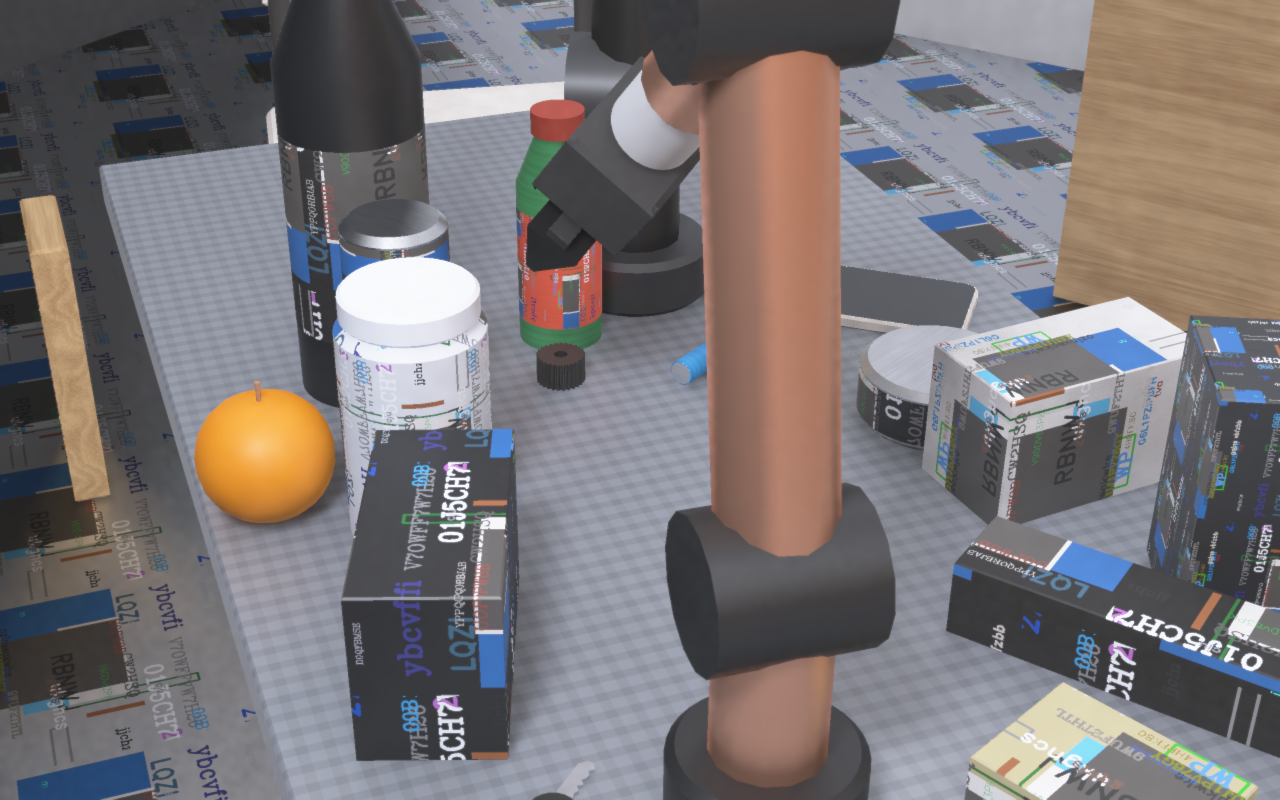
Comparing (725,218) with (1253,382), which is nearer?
(725,218)

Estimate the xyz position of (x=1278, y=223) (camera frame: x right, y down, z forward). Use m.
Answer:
(0.919, -0.254, 2.544)

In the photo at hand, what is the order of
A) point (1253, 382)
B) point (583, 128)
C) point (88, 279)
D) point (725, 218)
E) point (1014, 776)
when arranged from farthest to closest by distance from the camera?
1. point (88, 279)
2. point (583, 128)
3. point (1253, 382)
4. point (1014, 776)
5. point (725, 218)

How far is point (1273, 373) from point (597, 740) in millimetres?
322

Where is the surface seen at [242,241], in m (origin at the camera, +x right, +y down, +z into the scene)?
(-0.257, -0.103, 1.144)

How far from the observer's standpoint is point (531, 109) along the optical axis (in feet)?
3.178

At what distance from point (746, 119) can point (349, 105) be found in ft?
1.202

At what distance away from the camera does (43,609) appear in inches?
81.82

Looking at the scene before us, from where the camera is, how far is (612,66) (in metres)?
0.999

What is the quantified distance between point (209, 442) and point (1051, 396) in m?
0.400

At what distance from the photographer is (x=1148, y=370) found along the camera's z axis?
86.0 centimetres

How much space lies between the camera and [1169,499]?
0.808 meters

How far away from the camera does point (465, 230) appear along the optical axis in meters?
1.161

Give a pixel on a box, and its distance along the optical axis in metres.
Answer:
(434, 597), 0.679 metres

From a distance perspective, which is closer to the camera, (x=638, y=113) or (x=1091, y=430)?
(x=638, y=113)

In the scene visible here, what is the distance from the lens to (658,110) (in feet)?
2.501

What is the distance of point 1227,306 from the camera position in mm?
2641

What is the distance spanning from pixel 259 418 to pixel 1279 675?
46.6cm
